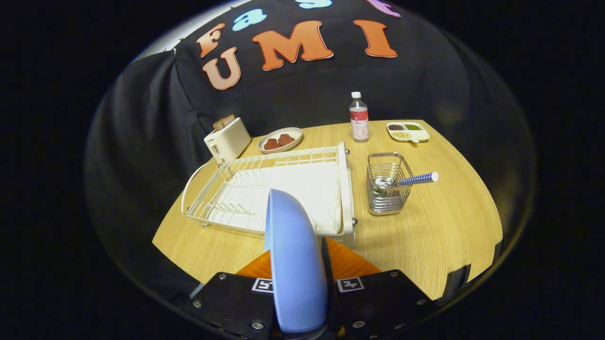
camera-nearest of the spoon at (407, 181) and the bottle at (359, 117):
spoon
depth reading for the toaster at (228, 139) (centimetres):
56
the point at (211, 130) z distance from camera (centimetres):
88
the point at (381, 234)-the divided tray at (408, 131) closer to camera:
point at (381, 234)
